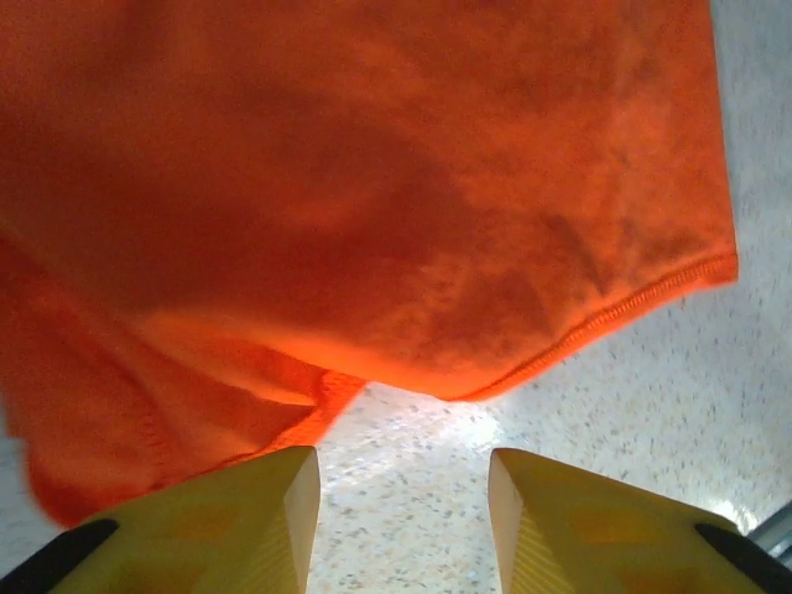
Question: For the next grasp on the orange cloth located at 270,203, shift left or shift right?
Answer: left

Question: From the gripper's perspective, how far above or below its aim is the orange cloth located at 270,203? [cm]
Answer: 2 cm up

Question: Along the approach direction, how far is the orange cloth located at 270,203 past the fingertips? [cm]
Answer: 10 cm

